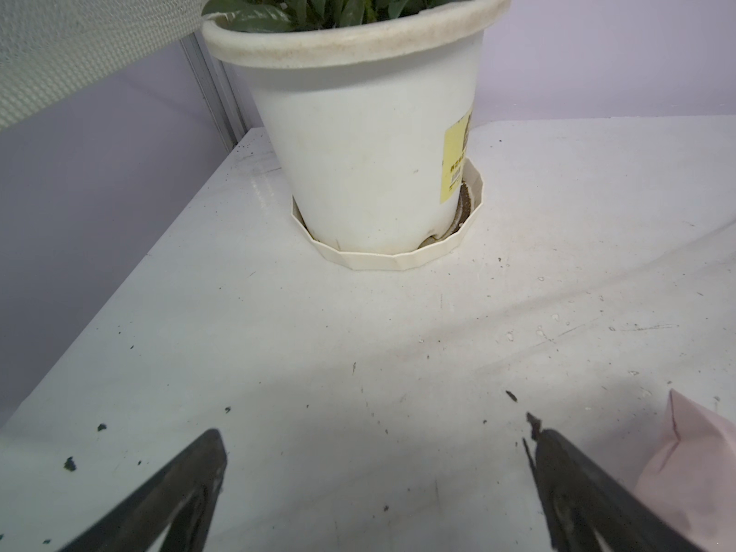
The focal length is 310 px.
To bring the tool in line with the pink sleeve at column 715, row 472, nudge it right.
